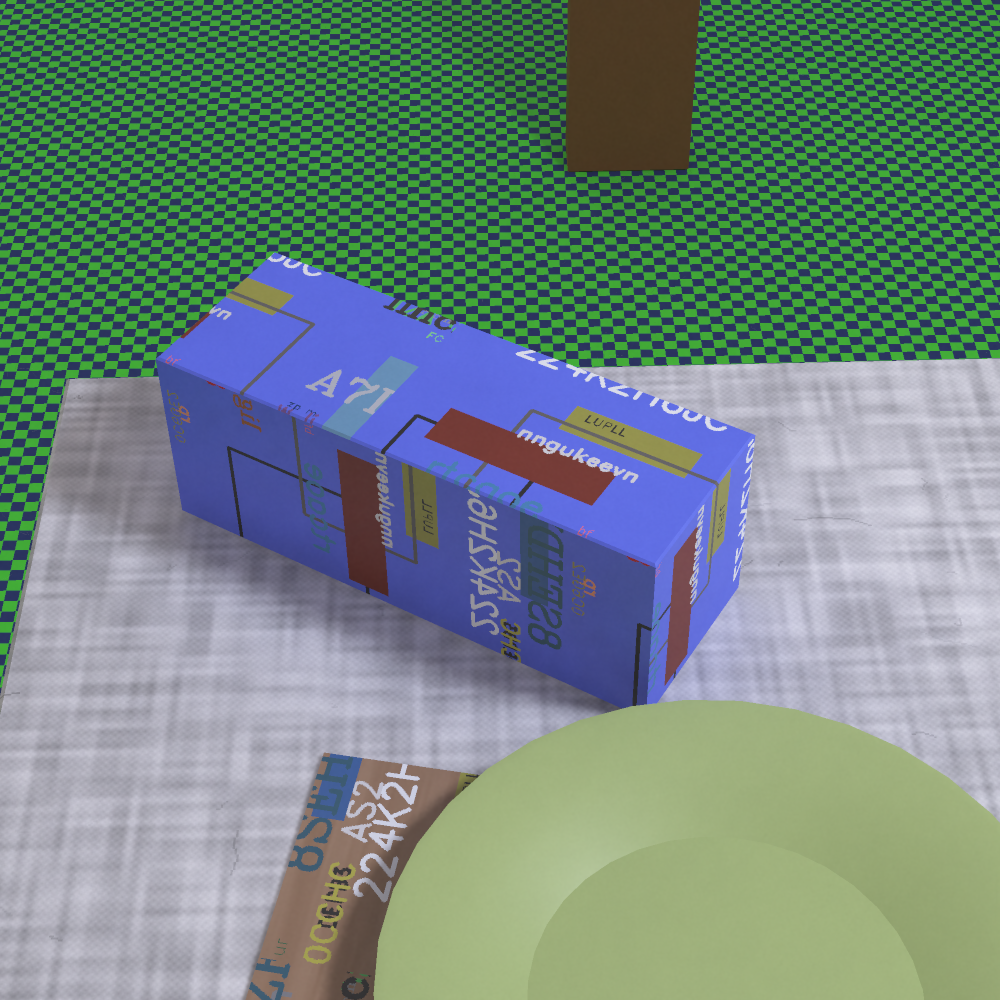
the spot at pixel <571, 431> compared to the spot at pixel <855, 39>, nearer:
The spot at pixel <571, 431>.
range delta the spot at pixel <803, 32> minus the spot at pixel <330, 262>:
0.4 m.
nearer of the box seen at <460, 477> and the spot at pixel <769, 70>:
The box seen at <460, 477>.
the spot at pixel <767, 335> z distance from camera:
2.2 m.
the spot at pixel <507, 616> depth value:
0.6 m.
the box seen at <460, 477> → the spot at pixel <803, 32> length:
2.2 m.
